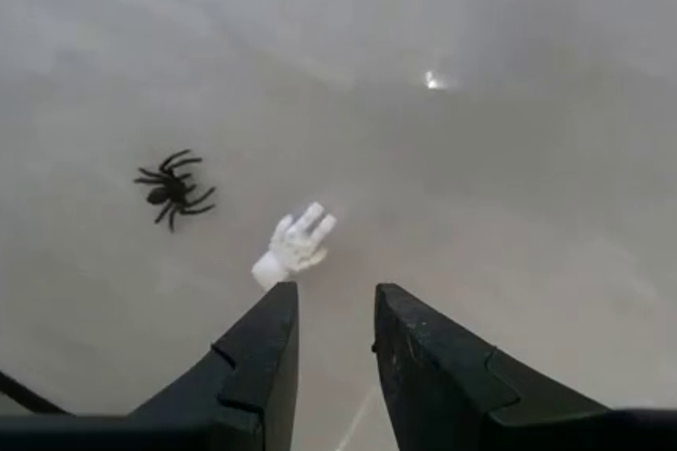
To get my fingers lined up with the spider at (174, 188), which way and how far do I move sideways?
A) 5.8cm right B) 5.8cm left
B)
From where this photo was taken, how far away is the spider at (174, 188)?
A) 19.0cm B) 41.7cm C) 28.1cm D) 61.7cm
A)
